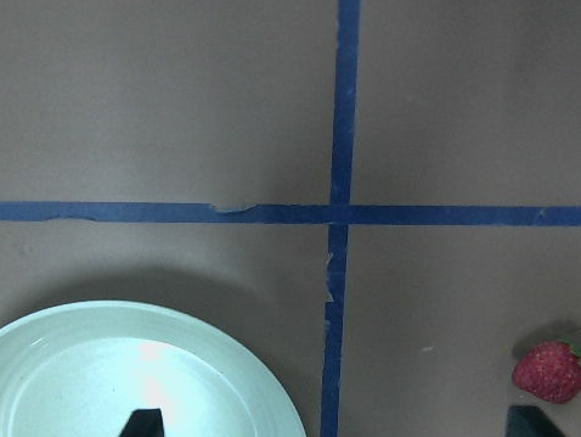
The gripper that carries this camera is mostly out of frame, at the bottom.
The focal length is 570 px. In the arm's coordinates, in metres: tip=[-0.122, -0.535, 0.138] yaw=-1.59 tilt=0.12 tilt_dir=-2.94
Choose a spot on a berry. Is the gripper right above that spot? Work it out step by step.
Berry: at (554, 371)
Where the gripper would land: (314, 277)
Offset right in the image ≈ 0.117 m
Offset up in the image ≈ -0.044 m
Image right, in the arm's axes = (cos(yaw), sin(yaw)) = (cos(-1.59), sin(-1.59)) = (-0.019, -1.000)
Image up, in the arm's axes = (-sin(yaw), cos(yaw)) = (1.000, -0.019)
Move = offset right × image right + offset up × image up = 0.117 × (-0.019, -1.000) + (-0.044) × (1.000, -0.019) = (-0.046, -0.116) m
Target = tip + move = (-0.122, -0.535) + (-0.046, -0.116) = (-0.168, -0.651) m
Distance to move = √((-0.046)² + (-0.116)²) = 0.125 m
Lined up (within 0.02 m)? 0.125 ≥ 0.02, so no
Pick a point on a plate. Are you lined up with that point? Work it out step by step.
Plate: at (33, 409)
Where the gripper would land: (314, 277)
Offset right in the image ≈ -0.152 m
Offset up in the image ≈ -0.069 m
Image right, in the arm's axes = (cos(yaw), sin(yaw)) = (cos(-1.59), sin(-1.59)) = (-0.019, -1.000)
Image up, in the arm's axes = (-sin(yaw), cos(yaw)) = (1.000, -0.019)
Move = offset right × image right + offset up × image up = -0.152 × (-0.019, -1.000) + (-0.069) × (1.000, -0.019) = (-0.066, 0.153) m
Target = tip + move = (-0.122, -0.535) + (-0.066, 0.153) = (-0.188, -0.382) m
Distance to move = √((-0.066)² + 0.153²) = 0.167 m
Lined up (within 0.02 m)? 0.167 ≥ 0.02, so no
